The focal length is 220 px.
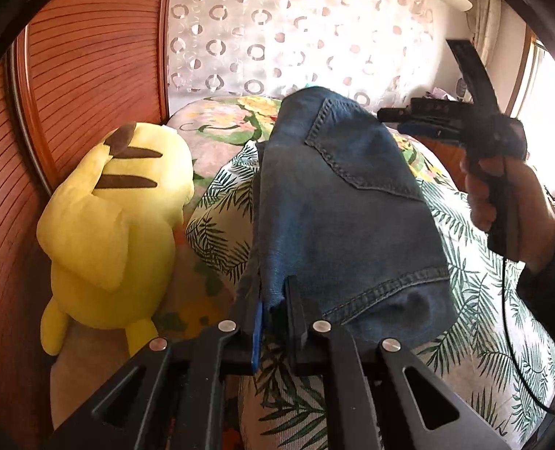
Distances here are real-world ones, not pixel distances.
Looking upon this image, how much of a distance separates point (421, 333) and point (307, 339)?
8.6cm

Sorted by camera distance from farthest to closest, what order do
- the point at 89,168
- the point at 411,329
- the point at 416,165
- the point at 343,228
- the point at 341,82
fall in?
the point at 341,82 > the point at 416,165 > the point at 89,168 > the point at 343,228 > the point at 411,329

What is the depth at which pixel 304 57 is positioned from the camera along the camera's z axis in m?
1.42

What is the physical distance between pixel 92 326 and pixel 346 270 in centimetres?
33.4

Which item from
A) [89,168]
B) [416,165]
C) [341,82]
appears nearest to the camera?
[89,168]

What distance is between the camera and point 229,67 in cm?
143.6

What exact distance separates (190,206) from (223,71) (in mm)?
1560

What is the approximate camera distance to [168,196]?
1.128ft

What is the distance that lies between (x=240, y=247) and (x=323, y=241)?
0.19 metres

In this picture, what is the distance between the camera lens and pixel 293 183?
152 millimetres

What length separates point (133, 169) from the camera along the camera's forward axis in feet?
0.97

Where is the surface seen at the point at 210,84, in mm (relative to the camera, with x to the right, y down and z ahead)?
(-538, -1146, 1526)

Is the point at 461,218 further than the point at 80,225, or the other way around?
the point at 461,218

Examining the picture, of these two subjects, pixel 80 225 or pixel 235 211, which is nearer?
pixel 80 225

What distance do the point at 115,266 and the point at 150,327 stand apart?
0.13 m

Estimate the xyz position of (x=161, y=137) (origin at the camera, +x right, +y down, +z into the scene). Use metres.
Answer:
(-0.209, -0.159, 0.348)

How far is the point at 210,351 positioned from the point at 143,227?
0.27 metres

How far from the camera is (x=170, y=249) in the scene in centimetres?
34.3

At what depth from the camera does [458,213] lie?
0.848 ft

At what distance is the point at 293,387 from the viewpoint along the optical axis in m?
0.11

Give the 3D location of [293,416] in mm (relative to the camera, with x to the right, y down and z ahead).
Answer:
(10, 108, 93)

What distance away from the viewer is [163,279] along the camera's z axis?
1.031 feet

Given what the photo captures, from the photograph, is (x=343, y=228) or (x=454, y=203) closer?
(x=343, y=228)
